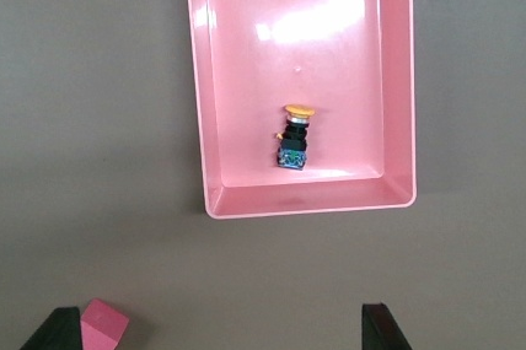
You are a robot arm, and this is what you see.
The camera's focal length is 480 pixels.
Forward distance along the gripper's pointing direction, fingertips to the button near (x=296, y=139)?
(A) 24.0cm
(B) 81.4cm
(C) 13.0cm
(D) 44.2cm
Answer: D
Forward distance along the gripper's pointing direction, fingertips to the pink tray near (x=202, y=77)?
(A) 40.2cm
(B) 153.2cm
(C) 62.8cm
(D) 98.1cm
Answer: A
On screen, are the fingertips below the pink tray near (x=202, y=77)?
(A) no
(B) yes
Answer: B
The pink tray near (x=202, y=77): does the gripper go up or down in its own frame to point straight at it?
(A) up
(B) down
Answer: A
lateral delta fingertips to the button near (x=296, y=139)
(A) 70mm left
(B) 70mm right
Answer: B
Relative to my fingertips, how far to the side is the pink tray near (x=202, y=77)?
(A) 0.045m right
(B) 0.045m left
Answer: B
